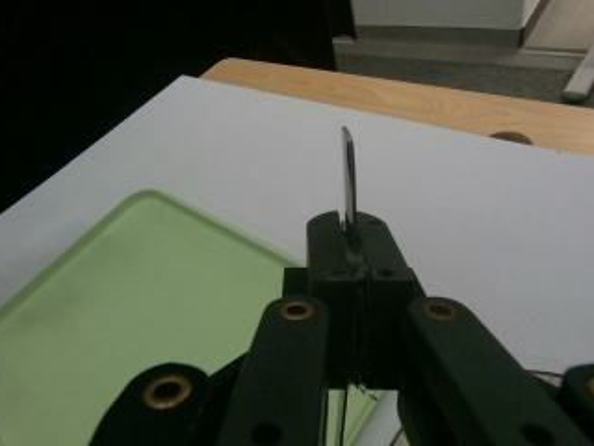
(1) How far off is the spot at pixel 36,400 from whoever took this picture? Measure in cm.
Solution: roughly 36 cm
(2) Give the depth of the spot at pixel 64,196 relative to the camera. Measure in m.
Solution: roughly 0.56 m
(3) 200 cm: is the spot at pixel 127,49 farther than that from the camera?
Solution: no
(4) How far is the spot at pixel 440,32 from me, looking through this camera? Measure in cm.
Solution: roughly 168 cm
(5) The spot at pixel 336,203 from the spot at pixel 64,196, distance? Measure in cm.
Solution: roughly 39 cm
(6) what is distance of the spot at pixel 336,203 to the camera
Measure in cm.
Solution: roughly 41 cm
